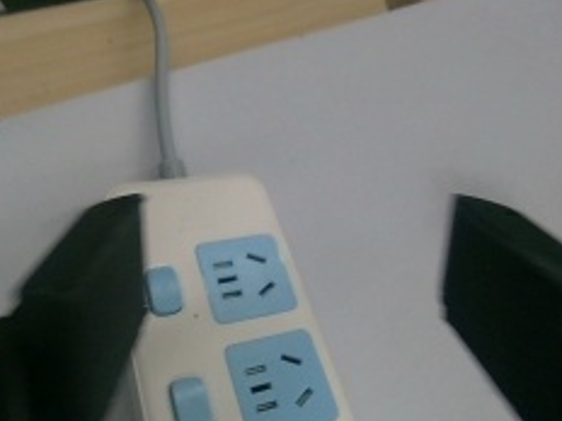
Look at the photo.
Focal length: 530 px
Q: Work out how far the surface at (255, 119) is from the camera's viewpoint.
A: 29.3 cm
Q: What depth does the camera see the power strip at (257, 373) at?
A: 18.5 cm
Q: please estimate depth for the surface at (81, 197)
A: 23.5 cm
